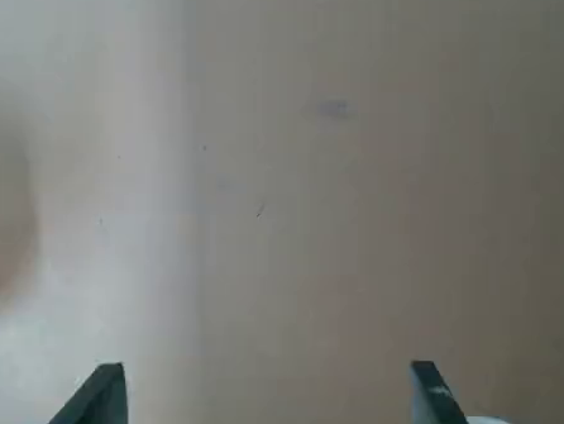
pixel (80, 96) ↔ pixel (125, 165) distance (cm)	9.6
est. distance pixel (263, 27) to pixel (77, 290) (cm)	39.6
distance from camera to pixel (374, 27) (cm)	57.3
